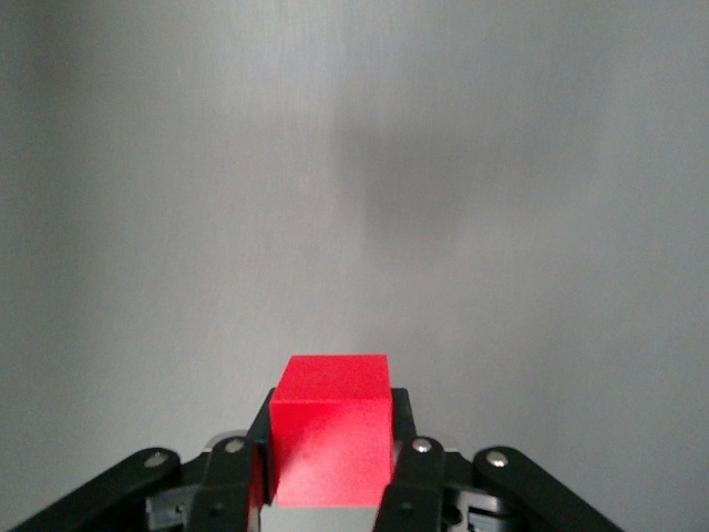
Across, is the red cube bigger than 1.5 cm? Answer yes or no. Yes.
